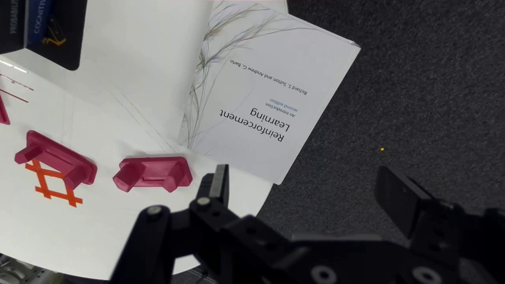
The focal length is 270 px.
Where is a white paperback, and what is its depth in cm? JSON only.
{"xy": [276, 61], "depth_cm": 34.2}
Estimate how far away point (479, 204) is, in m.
1.352
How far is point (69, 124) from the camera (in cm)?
51.3
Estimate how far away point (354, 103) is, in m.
1.175
